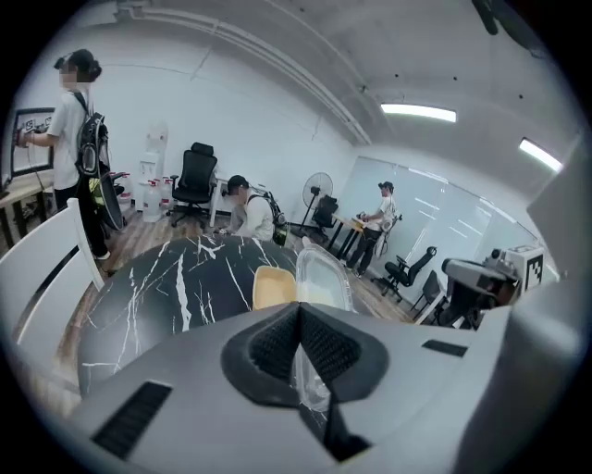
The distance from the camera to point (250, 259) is 48 cm.
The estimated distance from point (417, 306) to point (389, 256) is 112 cm.
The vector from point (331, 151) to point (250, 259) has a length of 339 cm.
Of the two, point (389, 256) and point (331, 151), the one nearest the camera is point (389, 256).
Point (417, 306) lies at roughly 193 cm from the camera.
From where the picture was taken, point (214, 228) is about 193 cm away.
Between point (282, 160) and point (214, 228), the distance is 177 cm.
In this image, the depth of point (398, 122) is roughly 229 cm.
